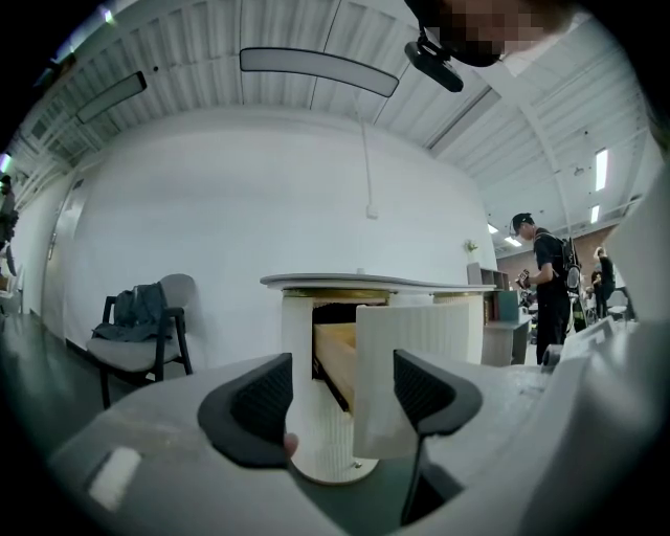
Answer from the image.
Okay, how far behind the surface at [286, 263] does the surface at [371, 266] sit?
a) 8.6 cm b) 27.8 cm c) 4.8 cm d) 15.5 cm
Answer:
d)
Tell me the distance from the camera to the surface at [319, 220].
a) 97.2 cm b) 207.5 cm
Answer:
a)
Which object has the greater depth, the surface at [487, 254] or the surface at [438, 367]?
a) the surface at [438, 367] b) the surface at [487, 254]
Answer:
b)
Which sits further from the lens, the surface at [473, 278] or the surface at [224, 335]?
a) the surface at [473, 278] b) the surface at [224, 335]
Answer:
a)
